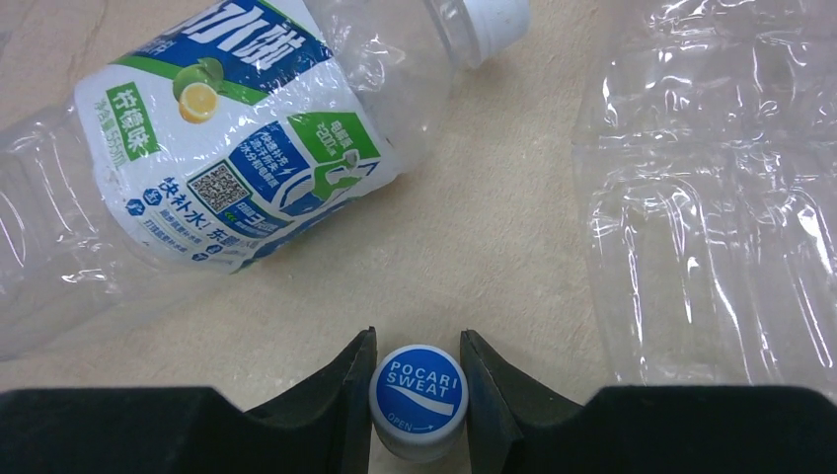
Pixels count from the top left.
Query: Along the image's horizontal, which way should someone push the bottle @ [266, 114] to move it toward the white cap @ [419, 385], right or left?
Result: right
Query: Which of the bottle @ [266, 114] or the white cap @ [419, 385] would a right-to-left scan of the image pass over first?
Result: the white cap
